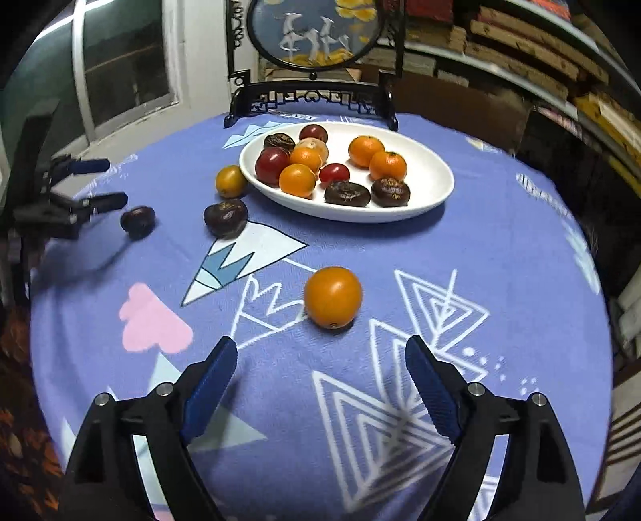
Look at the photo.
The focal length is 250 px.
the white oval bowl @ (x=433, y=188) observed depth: 10 inches.
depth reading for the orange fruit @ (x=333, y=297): 5 inches.
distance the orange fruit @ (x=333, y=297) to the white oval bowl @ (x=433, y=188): 8 inches.
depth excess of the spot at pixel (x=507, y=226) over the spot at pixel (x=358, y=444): 5 inches.
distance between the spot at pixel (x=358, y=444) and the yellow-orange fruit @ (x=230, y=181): 10 inches.
